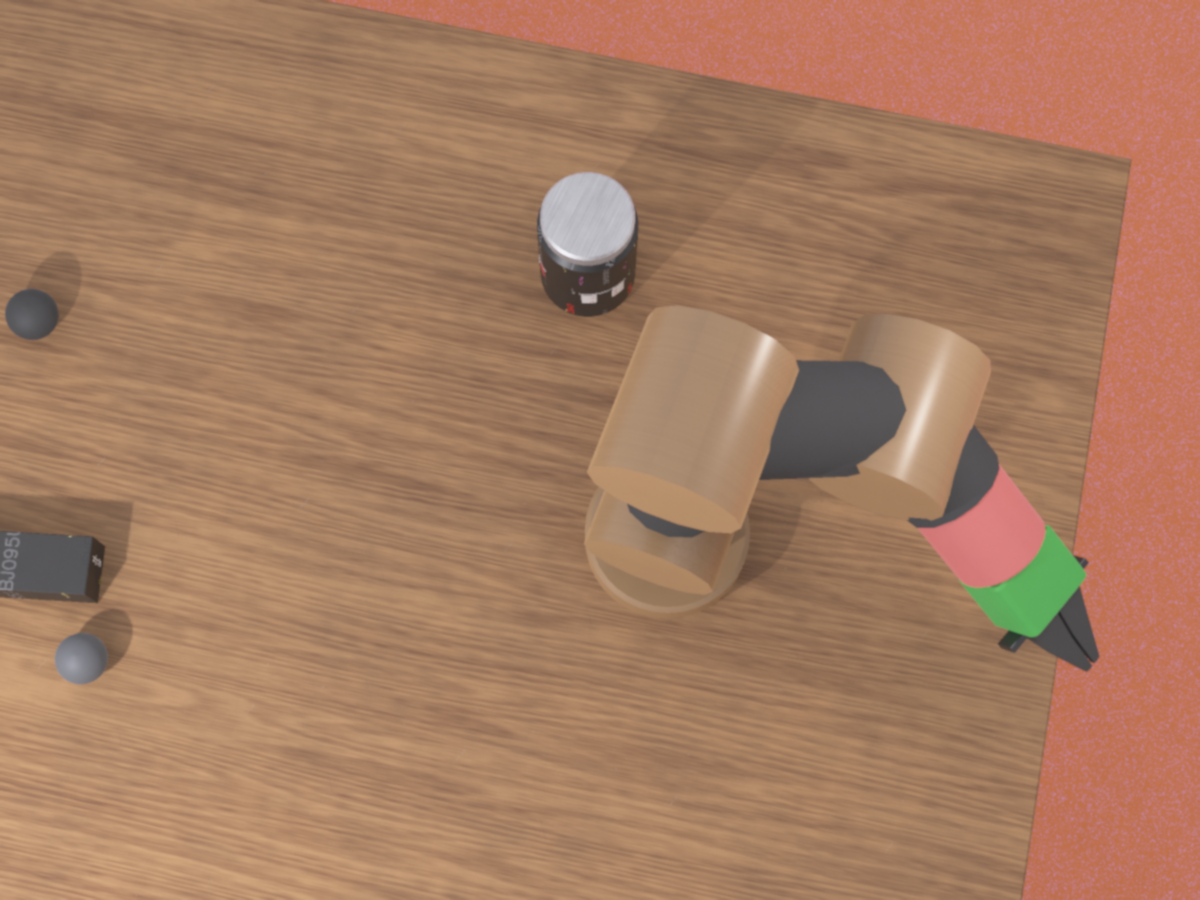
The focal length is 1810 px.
how far away is the ball located at (31,314) from the camera in this shot
Answer in m.
Roughly 1.48 meters
Is the jar located at (587,244) in excess of 0.88 meters from the lens?
Yes
Please give distance of the jar located at (587,244) from the spot at pixel (548,170). Answer in m.
Roughly 0.18 meters
Camera-wise, the spot at pixel (639,569) or the spot at pixel (795,95), which is closer?
The spot at pixel (639,569)
Please report the distance between the lens and the spot at pixel (548,170). Answer in m.
Roughly 1.56 meters
Give the depth of the spot at pixel (1076,642) relative to the camera. Answer in m.
Roughly 1.33 meters
Give me the depth of the spot at pixel (1081,578). Answer in m.
Roughly 1.30 meters
In this picture, how far from the camera is the spot at pixel (713,577) in m?
Roughly 1.31 meters
